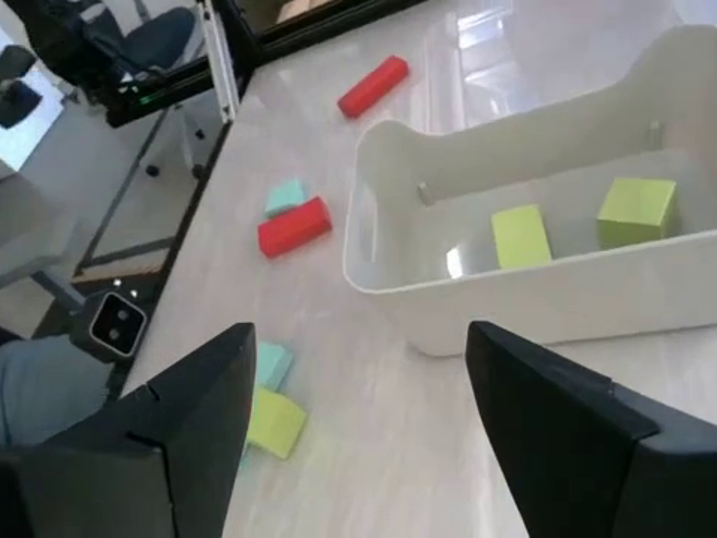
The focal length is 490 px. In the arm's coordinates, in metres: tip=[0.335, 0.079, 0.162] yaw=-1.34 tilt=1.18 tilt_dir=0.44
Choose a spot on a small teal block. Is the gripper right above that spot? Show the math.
Small teal block: pixel (289, 195)
Where the gripper would land: (517, 537)
Error right in the picture ≈ -0.116 m
Error up in the picture ≈ 0.277 m
Picture right, in the arm's axes = (cos(yaw), sin(yaw)) = (cos(-1.34), sin(-1.34)) = (0.229, -0.973)
Picture up, in the arm's axes = (-sin(yaw), cos(yaw)) = (0.973, 0.229)
Move = error right · picture right + error up · picture up = -0.116 · (0.229, -0.973) + 0.277 · (0.973, 0.229) = (0.243, 0.176) m
Goal = tip + move = (0.335, 0.079) + (0.243, 0.176) = (0.578, 0.255) m
Length of the move = √(0.243² + 0.176²) = 0.300 m
Lined up (within 0.02 m)? 0.300 ≥ 0.02, so no
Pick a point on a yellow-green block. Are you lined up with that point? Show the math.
Yellow-green block: pixel (520, 238)
Where the gripper would land: (517, 537)
Error right in the picture ≈ 0.046 m
Error up in the picture ≈ 0.139 m
Picture right, in the arm's axes = (cos(yaw), sin(yaw)) = (cos(-1.34), sin(-1.34)) = (0.229, -0.973)
Picture up, in the arm's axes = (-sin(yaw), cos(yaw)) = (0.973, 0.229)
Move = error right · picture right + error up · picture up = 0.046 · (0.229, -0.973) + 0.139 · (0.973, 0.229) = (0.146, -0.013) m
Goal = tip + move = (0.335, 0.079) + (0.146, -0.013) = (0.481, 0.066) m
Length of the move = √(0.146² + (-0.013)²) = 0.147 m
Lined up (within 0.02 m)? 0.147 ≥ 0.02, so no
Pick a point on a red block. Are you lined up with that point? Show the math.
Red block: pixel (378, 82)
Where the gripper would land: (517, 537)
Error right in the picture ≈ -0.020 m
Error up in the picture ≈ 0.393 m
Picture right, in the arm's axes = (cos(yaw), sin(yaw)) = (cos(-1.34), sin(-1.34)) = (0.229, -0.973)
Picture up, in the arm's axes = (-sin(yaw), cos(yaw)) = (0.973, 0.229)
Move = error right · picture right + error up · picture up = -0.020 · (0.229, -0.973) + 0.393 · (0.973, 0.229) = (0.378, 0.109) m
Goal = tip + move = (0.335, 0.079) + (0.378, 0.109) = (0.713, 0.188) m
Length of the move = √(0.378² + 0.109²) = 0.393 m
Lined up (within 0.02 m)? 0.393 ≥ 0.02, so no
